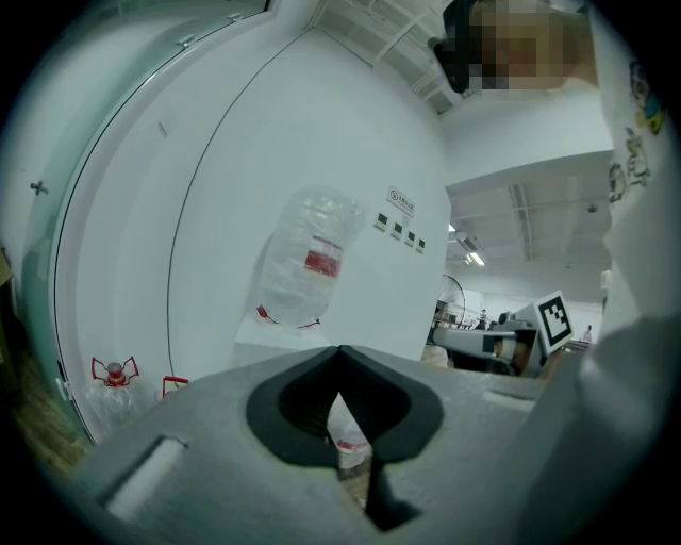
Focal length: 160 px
### Please tell me the depth of the surface at (238,234) as seen from the camera. Use mm. Roughly is fine. Leave out the unit.
560

### So which is further, the surface at (402,331) or the surface at (293,242)?
surface at (402,331)

### Distance from the surface at (445,250) to the bottle at pixel (310,260)? Use mm. Roughly is fine. Leave out the unit.
1285

### Is the bottle at pixel (310,260) more distant from the camera than 200 mm? Answer yes or no.
yes

### Of the surface at (445,250) and the surface at (321,256), which one is farther from the camera?
surface at (445,250)

### The surface at (198,191) and the surface at (414,311): which one is nearer to the camera?
surface at (198,191)

